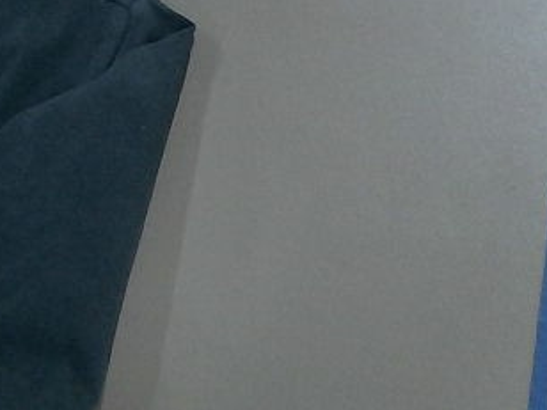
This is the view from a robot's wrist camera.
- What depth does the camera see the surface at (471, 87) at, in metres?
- 0.329m
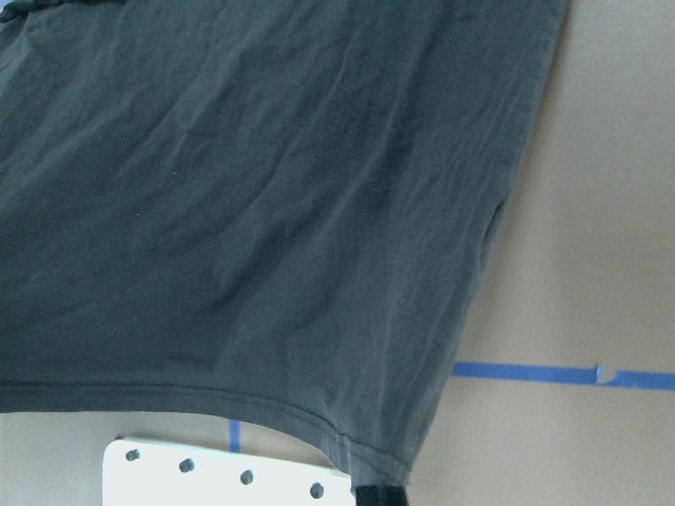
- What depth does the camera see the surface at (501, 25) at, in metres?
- 0.321m
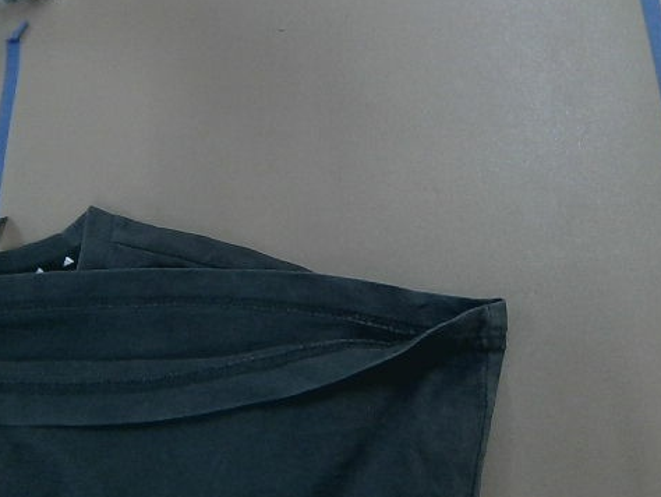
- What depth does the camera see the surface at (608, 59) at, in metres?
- 0.351m
